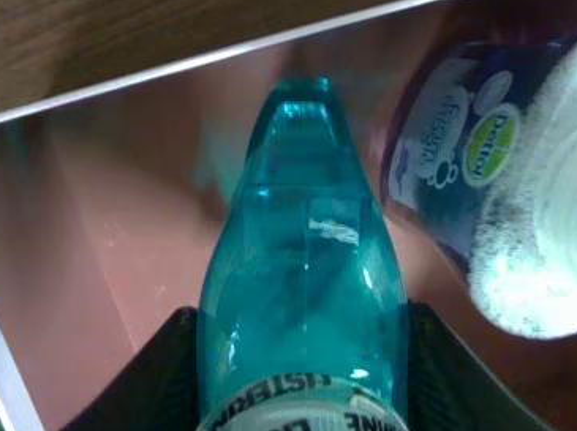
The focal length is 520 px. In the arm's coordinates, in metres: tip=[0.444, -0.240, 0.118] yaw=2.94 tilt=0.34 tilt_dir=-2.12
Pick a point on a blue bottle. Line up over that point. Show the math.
Blue bottle: pixel (297, 351)
Where the gripper would land: (303, 334)
Offset right in the image ~ -0.003 m
Offset up in the image ~ 0.008 m (measured parallel to the ground, though from here the point appears below the landing spot)
Image right, in the arm's axes = (cos(yaw), sin(yaw)) = (cos(2.94), sin(2.94)) = (-0.980, 0.200)
Image up, in the arm's axes = (-sin(yaw), cos(yaw)) = (-0.200, -0.980)
Move = offset right * image right + offset up * image up = -0.003 * (-0.980, 0.200) + 0.008 * (-0.200, -0.980) = (0.001, -0.008) m
New position = tip + move = (0.444, -0.240) + (0.001, -0.008) = (0.445, -0.248) m
Distance to move = sqrt(0.001**2 + (-0.008)**2) = 0.008 m
Already lined up (within 0.02 m)? 0.008 < 0.02, so yes
